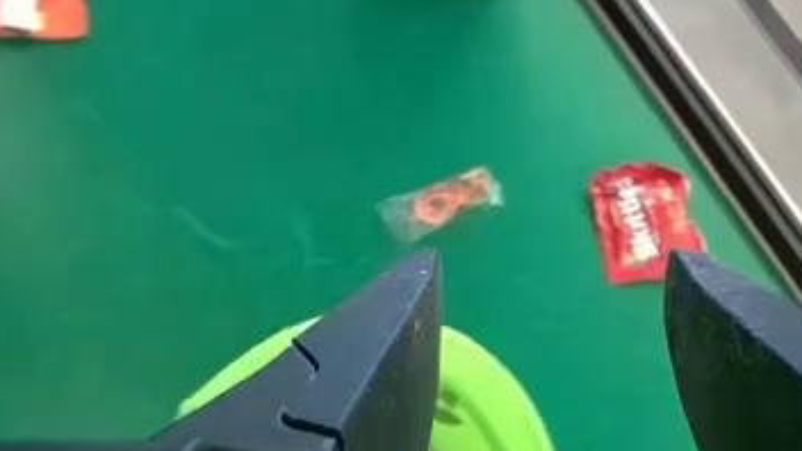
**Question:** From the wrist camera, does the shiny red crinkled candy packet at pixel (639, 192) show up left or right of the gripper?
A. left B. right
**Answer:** B. right

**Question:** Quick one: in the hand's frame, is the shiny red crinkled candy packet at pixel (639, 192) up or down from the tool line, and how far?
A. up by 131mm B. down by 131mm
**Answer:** B. down by 131mm

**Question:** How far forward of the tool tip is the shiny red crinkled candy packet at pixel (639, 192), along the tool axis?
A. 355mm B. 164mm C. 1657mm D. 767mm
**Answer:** A. 355mm

